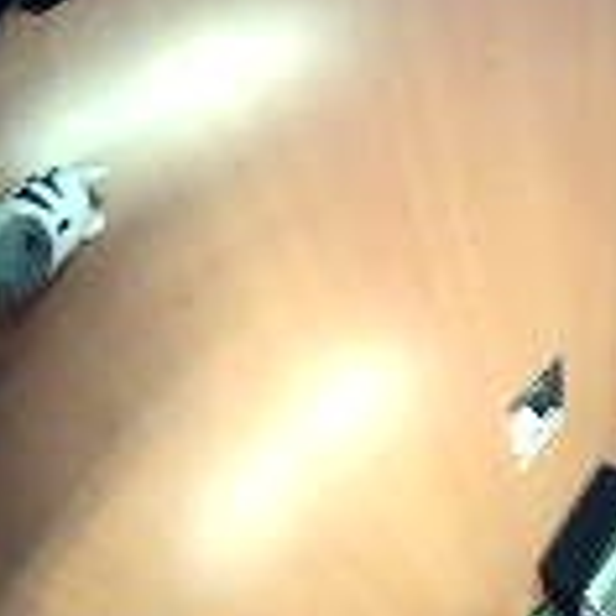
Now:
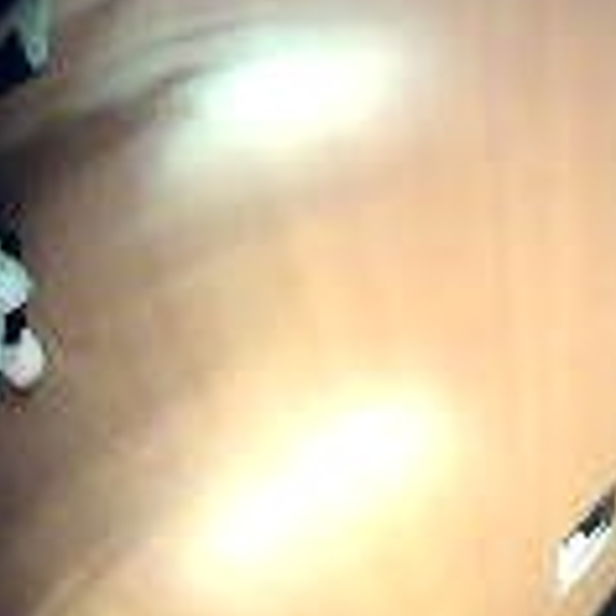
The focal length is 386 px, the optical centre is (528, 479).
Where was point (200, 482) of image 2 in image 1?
[209, 321]
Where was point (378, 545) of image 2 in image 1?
[332, 379]
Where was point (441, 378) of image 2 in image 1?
[362, 252]
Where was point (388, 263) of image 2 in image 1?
[314, 180]
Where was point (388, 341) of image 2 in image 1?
[321, 228]
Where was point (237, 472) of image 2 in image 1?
[231, 315]
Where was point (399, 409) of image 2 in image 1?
[334, 274]
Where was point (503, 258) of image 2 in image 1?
[396, 167]
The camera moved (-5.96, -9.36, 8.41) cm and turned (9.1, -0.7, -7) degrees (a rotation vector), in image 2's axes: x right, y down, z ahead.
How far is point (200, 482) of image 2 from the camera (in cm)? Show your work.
In image 1: (209, 321)
Lens distortion: too large to triangulate
Depth by eye ≈ 12.2 cm
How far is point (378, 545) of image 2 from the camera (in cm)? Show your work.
In image 1: (332, 379)
Lens distortion: too large to triangulate
Depth by eye ≈ 22.3 cm
